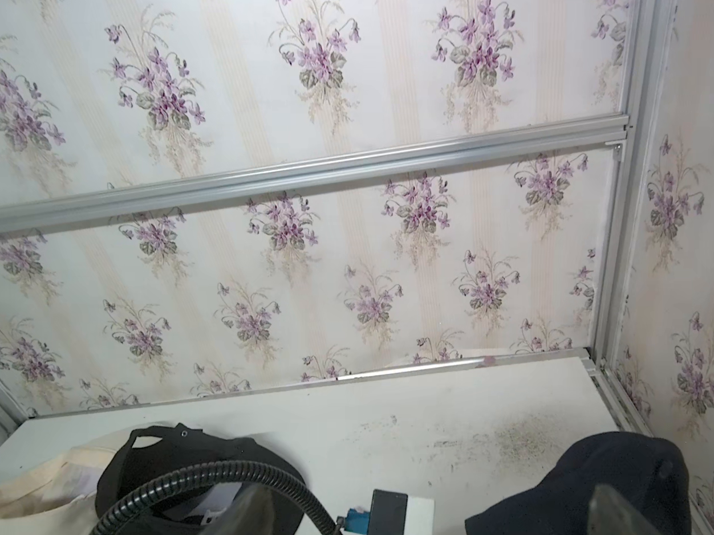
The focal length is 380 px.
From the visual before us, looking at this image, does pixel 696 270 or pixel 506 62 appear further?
pixel 506 62

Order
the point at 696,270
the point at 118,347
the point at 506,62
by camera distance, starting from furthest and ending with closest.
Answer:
the point at 118,347 > the point at 506,62 > the point at 696,270

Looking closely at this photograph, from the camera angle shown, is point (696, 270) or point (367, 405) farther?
point (367, 405)

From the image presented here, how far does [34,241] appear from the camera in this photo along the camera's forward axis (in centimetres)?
74.3

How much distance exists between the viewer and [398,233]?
667mm

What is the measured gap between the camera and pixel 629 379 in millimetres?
615

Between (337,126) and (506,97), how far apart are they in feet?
0.833

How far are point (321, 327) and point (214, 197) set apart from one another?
0.962 feet

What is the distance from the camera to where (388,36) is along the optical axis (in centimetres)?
53.9

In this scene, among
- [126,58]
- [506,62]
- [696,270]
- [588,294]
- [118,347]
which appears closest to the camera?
[696,270]

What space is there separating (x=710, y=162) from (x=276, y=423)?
0.743 m

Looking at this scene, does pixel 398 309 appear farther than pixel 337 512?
Yes

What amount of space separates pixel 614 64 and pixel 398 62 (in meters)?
0.303

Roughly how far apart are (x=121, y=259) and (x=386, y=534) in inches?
26.43

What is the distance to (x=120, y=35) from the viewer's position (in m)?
0.588

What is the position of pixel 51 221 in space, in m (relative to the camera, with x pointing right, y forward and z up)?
(-0.444, 0.661, 0.060)

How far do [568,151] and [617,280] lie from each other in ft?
0.764

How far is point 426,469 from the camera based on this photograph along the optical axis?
1.823 ft

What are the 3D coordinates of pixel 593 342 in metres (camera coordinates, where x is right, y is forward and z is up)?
(0.470, 0.687, -0.138)

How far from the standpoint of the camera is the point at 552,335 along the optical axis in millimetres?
710

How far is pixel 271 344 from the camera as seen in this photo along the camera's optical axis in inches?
31.28

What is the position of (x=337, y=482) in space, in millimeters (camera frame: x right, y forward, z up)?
(-26, 577, -304)

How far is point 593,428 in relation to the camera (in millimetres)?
536
